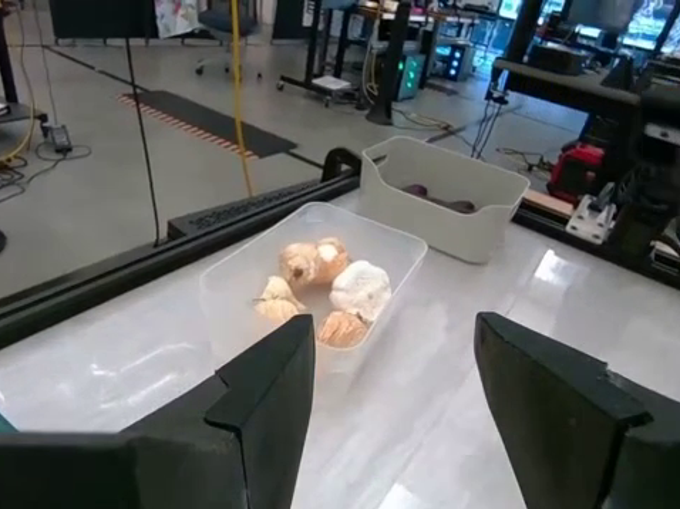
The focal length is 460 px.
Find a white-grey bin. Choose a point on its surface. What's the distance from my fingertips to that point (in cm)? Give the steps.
Where the fingertips would meet: pixel (392, 340), depth ~ 11.0 cm
White-grey bin: pixel (461, 178), depth ~ 63.9 cm
Ahead = object depth - fingertip depth = 63.9 - 11.0 = 52.9 cm
Right of the fingertips ~ 14.5 cm
Down from the fingertips ~ -13.2 cm
Distance = sqrt(ahead**2 + right**2 + down**2) = sqrt(52.9**2 + 14.5**2 + (-13.2)**2) = 56.4 cm
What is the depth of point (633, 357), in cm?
45.0
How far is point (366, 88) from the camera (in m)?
4.062
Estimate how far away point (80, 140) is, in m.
2.767
